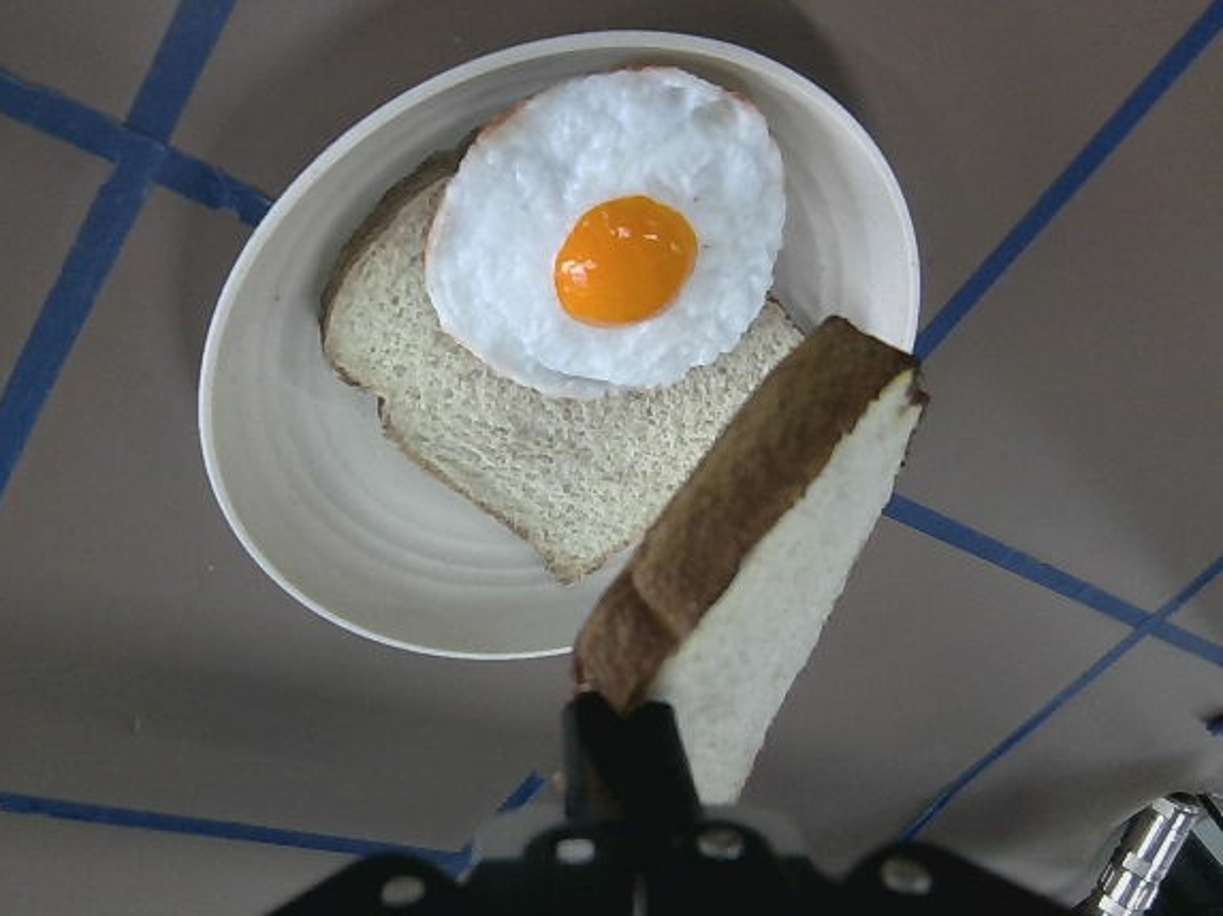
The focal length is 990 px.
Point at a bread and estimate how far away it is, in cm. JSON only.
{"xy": [707, 626], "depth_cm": 15.3}
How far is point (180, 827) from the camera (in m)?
0.37
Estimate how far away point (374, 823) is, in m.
0.40
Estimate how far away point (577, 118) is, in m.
0.22
